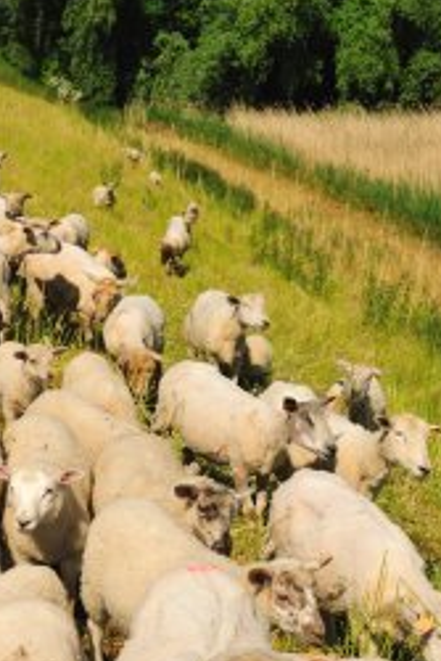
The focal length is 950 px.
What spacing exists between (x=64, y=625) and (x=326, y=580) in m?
1.96

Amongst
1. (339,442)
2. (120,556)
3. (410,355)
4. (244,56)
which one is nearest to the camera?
(120,556)

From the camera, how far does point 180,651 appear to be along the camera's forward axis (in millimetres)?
4966

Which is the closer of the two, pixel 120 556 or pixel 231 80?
pixel 120 556

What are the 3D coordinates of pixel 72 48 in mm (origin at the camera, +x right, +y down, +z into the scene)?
(-7109, -13468, 44939)

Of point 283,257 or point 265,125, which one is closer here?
point 283,257

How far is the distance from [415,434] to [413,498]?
2.61ft

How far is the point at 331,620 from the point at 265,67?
37.8 m

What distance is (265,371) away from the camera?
1215 cm

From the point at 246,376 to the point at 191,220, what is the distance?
635cm

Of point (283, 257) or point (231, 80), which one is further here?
point (231, 80)

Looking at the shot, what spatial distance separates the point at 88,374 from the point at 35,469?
10.5 ft

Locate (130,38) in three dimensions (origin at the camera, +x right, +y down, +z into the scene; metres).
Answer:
(-4.45, -14.36, 46.34)

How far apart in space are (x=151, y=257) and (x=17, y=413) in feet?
25.8

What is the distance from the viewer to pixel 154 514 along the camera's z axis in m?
6.50

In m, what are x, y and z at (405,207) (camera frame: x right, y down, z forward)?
(4.28, -2.86, 22.29)

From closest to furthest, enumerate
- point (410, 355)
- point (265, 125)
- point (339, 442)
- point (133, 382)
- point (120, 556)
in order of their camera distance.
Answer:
1. point (120, 556)
2. point (339, 442)
3. point (133, 382)
4. point (410, 355)
5. point (265, 125)

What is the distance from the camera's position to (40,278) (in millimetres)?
12280

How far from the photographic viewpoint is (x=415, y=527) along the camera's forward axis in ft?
29.9

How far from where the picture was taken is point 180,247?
53.4ft

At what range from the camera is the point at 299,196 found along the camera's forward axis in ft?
80.0

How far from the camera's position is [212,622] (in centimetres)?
522

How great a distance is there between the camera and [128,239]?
699 inches
